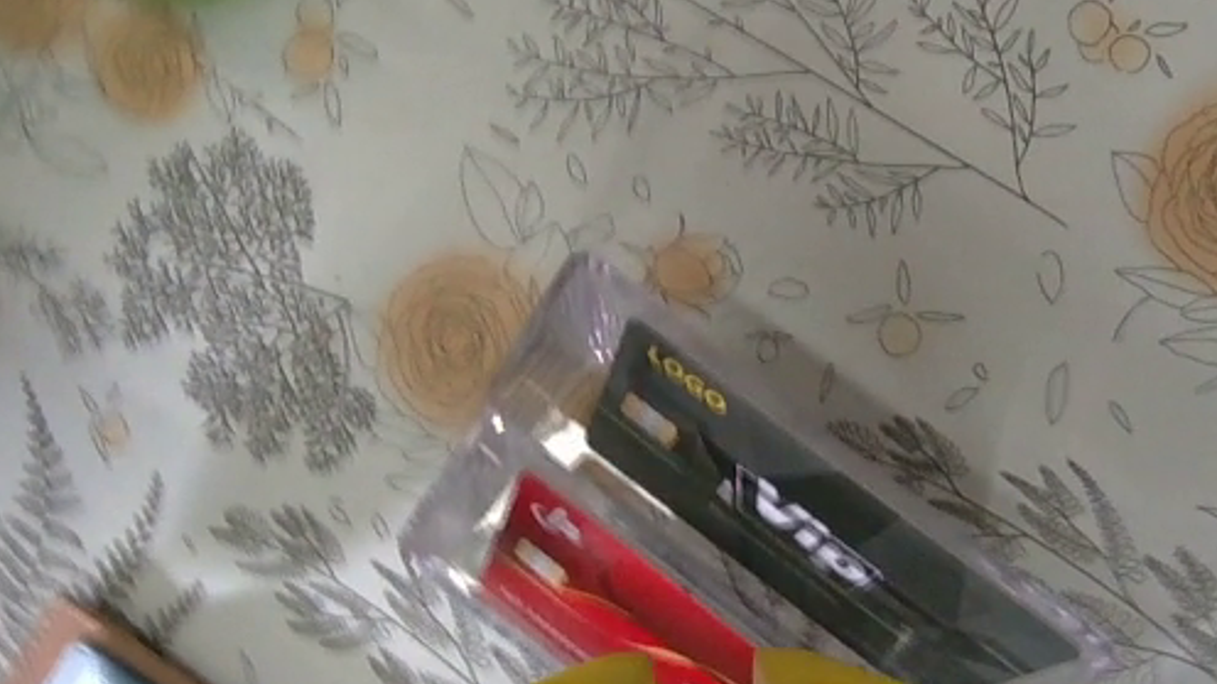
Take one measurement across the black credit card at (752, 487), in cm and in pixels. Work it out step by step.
Real span ≈ 8.4 cm
Edges: (609, 378), (1005, 680)
Span in pixels = √((1005 − 609)² + (680 − 378)²) = 498 px
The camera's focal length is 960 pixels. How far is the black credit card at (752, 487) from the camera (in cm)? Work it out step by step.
Distance from the camera = focal length × real span ÷ span in pixels = 960 × 8.4 ÷ 498 = 16.2 cm
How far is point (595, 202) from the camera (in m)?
0.216
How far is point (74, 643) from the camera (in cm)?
22.4
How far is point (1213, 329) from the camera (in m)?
0.199
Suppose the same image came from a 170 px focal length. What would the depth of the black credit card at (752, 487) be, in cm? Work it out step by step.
Distance from the camera = focal length × real span ÷ span in pixels = 170 × 8.4 ÷ 498 = 2.9 cm
